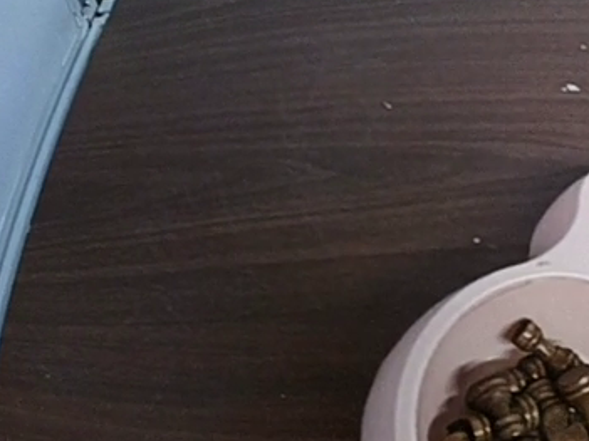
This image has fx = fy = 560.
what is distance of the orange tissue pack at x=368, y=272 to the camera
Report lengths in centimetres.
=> I don't see the orange tissue pack anywhere in the frame.
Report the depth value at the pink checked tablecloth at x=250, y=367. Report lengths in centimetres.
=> The camera can't see the pink checked tablecloth from here.
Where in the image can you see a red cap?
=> I'd need a view that shows the red cap, and this one doesn't.
